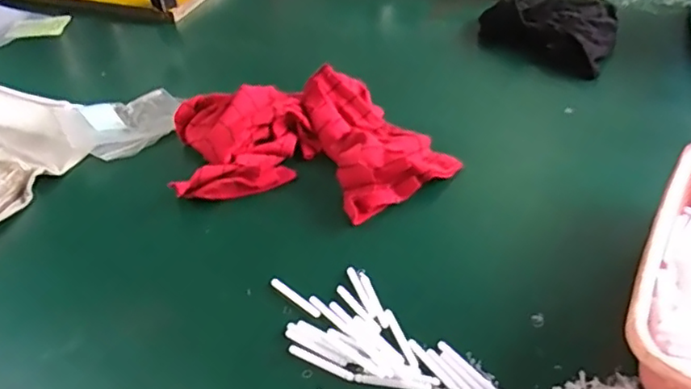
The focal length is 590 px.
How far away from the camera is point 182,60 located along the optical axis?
0.954m

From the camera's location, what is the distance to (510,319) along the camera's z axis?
1.647ft

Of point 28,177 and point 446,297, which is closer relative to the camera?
point 446,297

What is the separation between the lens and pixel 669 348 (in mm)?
414

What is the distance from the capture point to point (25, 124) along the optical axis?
76.4cm

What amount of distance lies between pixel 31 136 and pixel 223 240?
12.59 inches

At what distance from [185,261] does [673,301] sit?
419mm

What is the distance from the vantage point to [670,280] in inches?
18.59

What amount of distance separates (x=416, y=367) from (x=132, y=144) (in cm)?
44.9

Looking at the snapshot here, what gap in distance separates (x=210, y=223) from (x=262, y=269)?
0.325 feet

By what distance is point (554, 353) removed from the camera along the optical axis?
475 mm

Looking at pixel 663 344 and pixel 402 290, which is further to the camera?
pixel 402 290

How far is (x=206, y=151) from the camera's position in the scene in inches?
25.73

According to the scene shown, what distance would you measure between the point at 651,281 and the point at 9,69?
940mm

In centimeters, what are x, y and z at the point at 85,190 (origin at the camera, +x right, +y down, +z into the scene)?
(-29.1, -0.4, 66.4)

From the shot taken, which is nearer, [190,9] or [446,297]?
[446,297]

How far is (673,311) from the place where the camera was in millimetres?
434

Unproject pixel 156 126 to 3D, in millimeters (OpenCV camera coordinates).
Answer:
(-240, -86, 750)

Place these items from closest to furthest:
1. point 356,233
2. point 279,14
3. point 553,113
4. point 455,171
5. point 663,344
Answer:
1. point 663,344
2. point 356,233
3. point 455,171
4. point 553,113
5. point 279,14

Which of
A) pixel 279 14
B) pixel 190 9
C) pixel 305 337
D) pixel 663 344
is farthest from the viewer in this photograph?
pixel 279 14

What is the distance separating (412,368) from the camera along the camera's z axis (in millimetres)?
466

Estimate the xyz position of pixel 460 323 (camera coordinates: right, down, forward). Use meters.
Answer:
(0.097, 0.109, 0.500)

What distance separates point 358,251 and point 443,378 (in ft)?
0.508
